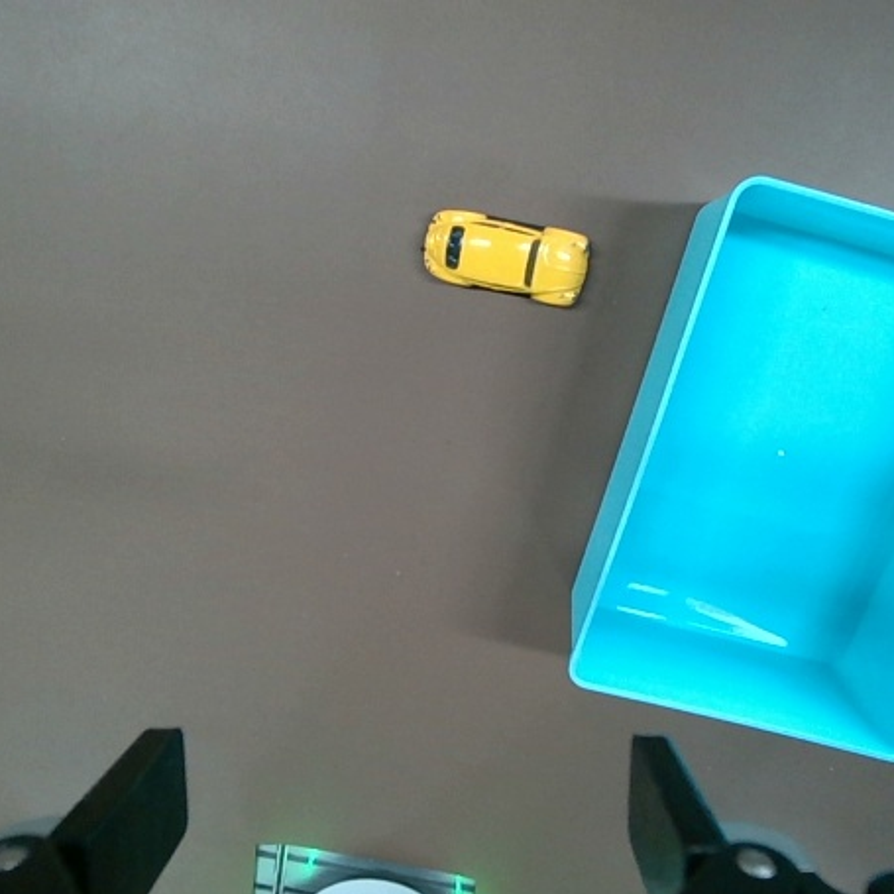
How long would the yellow beetle car be if I held it up to a ruler? Tell me briefly. -> I'd put the yellow beetle car at 108 millimetres.
Looking at the picture, what's the actual width of the yellow beetle car? Tell me briefly. -> 44 millimetres
For this image, determine the depth of the yellow beetle car. Tell me briefly. -> 482 millimetres, roughly.
Tell me the distance from the viewpoint to the turquoise bin. Tell me briefly. -> Approximately 538 millimetres.
